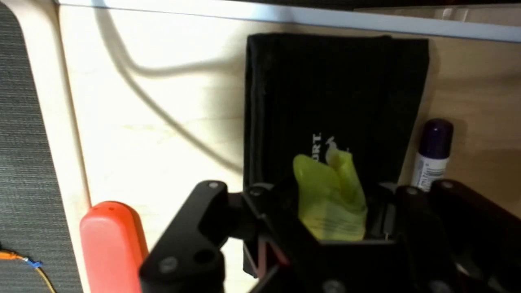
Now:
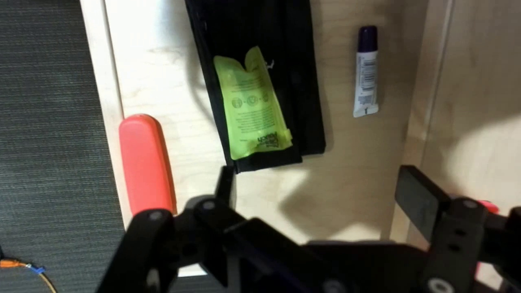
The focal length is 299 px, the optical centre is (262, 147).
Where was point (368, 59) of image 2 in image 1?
[433, 167]
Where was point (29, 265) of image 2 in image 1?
[26, 259]
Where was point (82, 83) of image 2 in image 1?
hidden
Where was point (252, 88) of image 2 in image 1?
hidden
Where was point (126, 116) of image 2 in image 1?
[93, 204]
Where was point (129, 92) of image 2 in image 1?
[97, 175]
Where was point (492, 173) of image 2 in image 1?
out of view
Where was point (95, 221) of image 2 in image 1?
hidden
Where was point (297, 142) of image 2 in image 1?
hidden
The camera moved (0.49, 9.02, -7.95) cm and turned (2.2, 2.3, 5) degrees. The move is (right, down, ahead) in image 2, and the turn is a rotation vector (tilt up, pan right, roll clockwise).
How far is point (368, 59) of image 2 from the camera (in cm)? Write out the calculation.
In image 1: (433, 167)
Lens distortion: small
Corrected for the turn = (433, 167) rotated by (-2.2, -2.3, -5) degrees = (419, 164)
Shift in y = 164 - 59 = 105 px
Pixels from centre = 164 - 147 = 17 px
Depth = (focal length * move down - pixels from centre * move ahead) / shift = (299 * 9.02 - 17 * (-7.95)) / 105 = (2696.98 - (-135.15)) / 105 = 2832.13 / 105 = 27.0 cm
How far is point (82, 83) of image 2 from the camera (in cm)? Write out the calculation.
In image 1: hidden, so can't triangulate
Estimated depth ~ 96.8 cm
